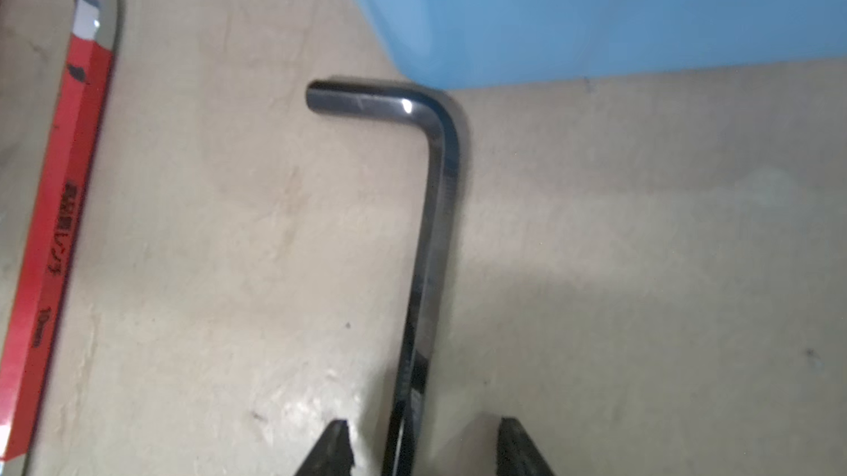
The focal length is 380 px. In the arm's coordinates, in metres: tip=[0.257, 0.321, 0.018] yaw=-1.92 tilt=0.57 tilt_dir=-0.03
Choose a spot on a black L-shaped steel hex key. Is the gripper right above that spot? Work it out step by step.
Black L-shaped steel hex key: pixel (386, 103)
Where the gripper would land: (422, 439)
Error right in the image: about -0.009 m
Error up in the image: about 0.084 m
Image right, in the arm's axes = (cos(yaw), sin(yaw)) = (cos(-1.92), sin(-1.92)) = (-0.342, -0.940)
Image up, in the arm's axes = (-sin(yaw), cos(yaw)) = (0.940, -0.342)
Move = error right * image right + error up * image up = -0.009 * (-0.342, -0.940) + 0.084 * (0.940, -0.342) = (0.082, -0.020) m
Target = tip + move = (0.257, 0.321) + (0.082, -0.020) = (0.339, 0.301) m
Distance to move = sqrt(0.082^2 + (-0.020)^2) = 0.084 m
Lined up (within 0.02 m)? 0.084 >= 0.02, so no
